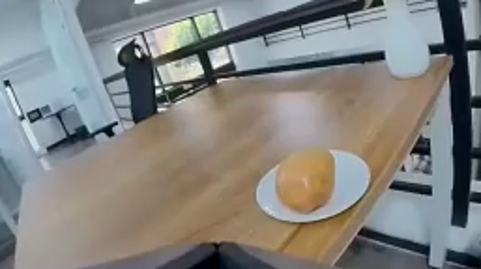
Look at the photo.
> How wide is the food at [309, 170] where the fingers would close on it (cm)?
~6.9 centimetres
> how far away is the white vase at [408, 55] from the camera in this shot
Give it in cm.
~57.2 centimetres
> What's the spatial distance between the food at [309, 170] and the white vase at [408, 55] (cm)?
~46.2 centimetres
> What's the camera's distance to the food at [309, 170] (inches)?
~12.4 inches
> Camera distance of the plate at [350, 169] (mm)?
~361 millimetres
